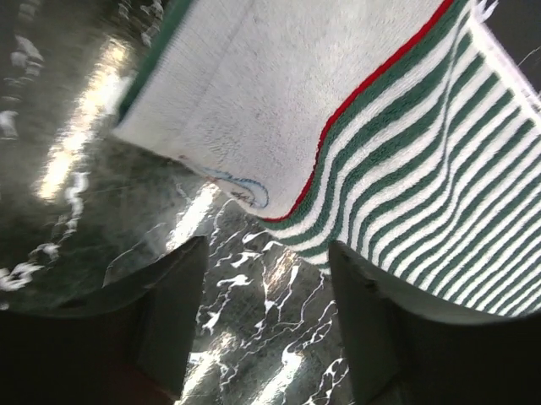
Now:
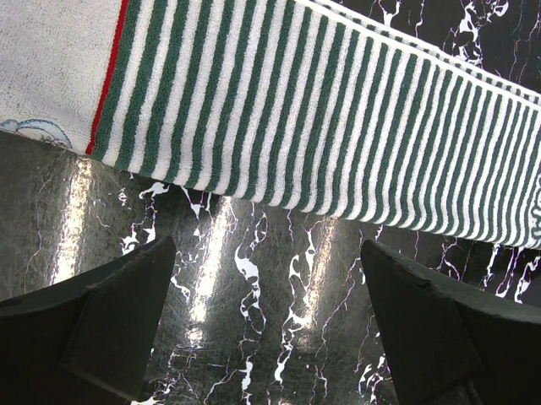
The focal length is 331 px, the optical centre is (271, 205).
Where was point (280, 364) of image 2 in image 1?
out of view
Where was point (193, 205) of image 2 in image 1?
[267, 301]
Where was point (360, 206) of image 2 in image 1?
hidden
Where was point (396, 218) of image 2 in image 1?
hidden
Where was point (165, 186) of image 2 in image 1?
[248, 280]
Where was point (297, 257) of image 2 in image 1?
[339, 361]
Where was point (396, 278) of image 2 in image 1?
on the gripper
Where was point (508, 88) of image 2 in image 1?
out of view
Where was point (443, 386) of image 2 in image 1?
on the gripper
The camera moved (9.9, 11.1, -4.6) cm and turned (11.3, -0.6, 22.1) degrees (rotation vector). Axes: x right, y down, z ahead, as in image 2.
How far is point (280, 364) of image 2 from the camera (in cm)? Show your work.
Match in image 1: out of view, so can't triangulate
Estimated depth: about 32.0 cm
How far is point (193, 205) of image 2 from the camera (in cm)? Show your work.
Match in image 1: (267, 301)
Lens distortion: small
With the camera's turn undone = (267, 301) rotated by (-11.3, 0.6, -22.1) degrees = (323, 369)
Parallax in y = 369 - 205 = 164 px
Pixels from centre = 369 - 205 = 164 px
Depth = (focal length * move down - pixels from centre * move ahead) / parallax = (331 * 11.1 - 164 * (-4.6)) / 164 = (3674.1 - (-754.4)) / 164 = 4428.5 / 164 = 27.0 cm
